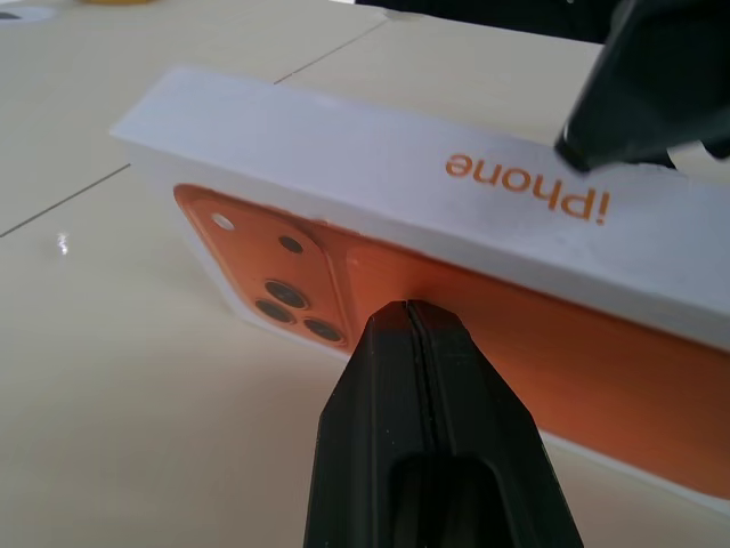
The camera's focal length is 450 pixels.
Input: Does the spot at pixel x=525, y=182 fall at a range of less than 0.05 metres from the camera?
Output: no
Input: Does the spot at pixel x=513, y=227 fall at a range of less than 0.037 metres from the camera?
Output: no
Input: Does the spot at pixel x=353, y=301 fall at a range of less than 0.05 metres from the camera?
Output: no
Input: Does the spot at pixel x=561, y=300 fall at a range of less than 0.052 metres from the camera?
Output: no
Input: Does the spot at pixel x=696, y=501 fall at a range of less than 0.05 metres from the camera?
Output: no
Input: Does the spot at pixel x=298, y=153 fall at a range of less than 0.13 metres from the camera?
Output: yes
